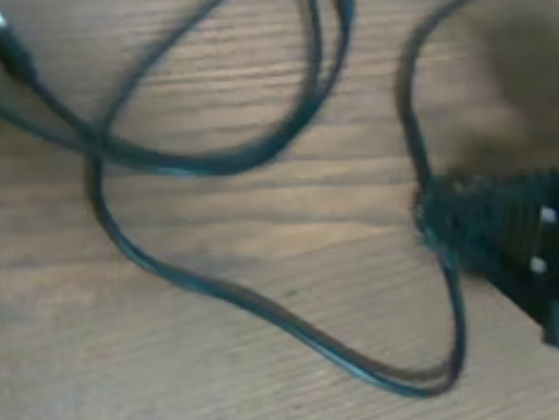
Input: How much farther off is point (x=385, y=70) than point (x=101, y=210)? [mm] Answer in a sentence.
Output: It's 70 mm deeper.
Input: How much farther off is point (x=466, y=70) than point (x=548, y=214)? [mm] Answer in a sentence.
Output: It's 91 mm deeper.
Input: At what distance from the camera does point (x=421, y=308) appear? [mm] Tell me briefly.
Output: Looks like 356 mm.
